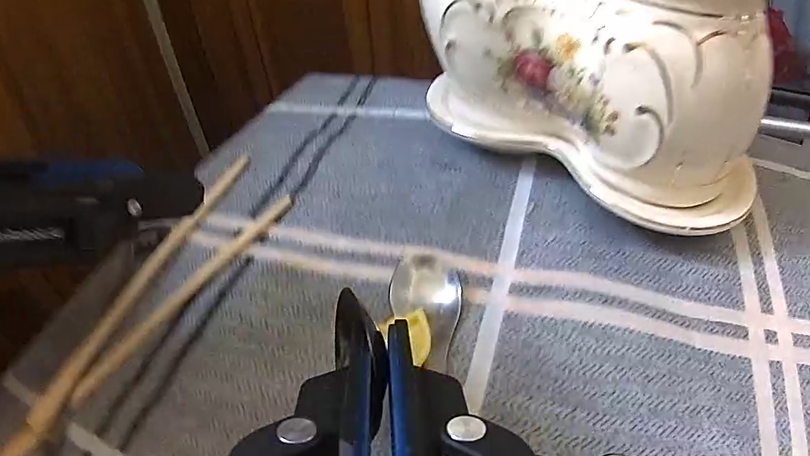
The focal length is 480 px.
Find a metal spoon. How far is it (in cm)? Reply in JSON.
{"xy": [421, 281], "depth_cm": 18.5}
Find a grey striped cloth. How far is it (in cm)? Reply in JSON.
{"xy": [759, 365], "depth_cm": 13.2}
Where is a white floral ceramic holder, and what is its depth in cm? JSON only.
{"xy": [577, 35], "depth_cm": 16.0}
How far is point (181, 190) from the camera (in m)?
0.19
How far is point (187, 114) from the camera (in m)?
0.64
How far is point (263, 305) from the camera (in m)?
0.20
